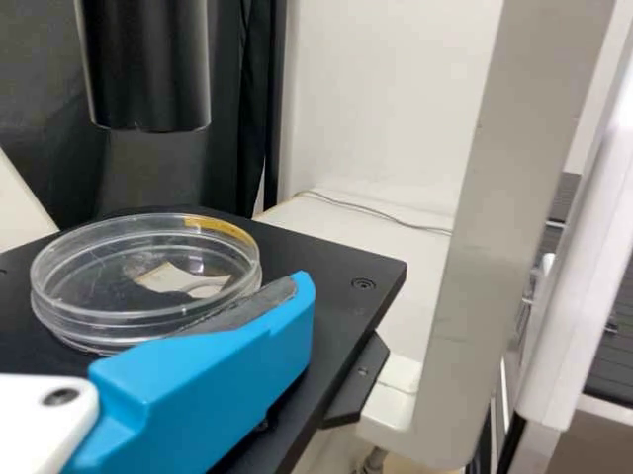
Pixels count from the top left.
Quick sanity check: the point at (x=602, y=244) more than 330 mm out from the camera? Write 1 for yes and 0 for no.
0

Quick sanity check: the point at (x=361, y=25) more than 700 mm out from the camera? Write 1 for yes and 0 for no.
1

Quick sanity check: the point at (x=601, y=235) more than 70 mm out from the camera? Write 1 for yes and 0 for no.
1

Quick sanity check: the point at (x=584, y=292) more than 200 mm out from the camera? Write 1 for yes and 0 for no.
0

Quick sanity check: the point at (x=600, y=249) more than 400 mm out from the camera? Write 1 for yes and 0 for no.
0

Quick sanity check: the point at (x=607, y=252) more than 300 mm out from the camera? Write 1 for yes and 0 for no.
0

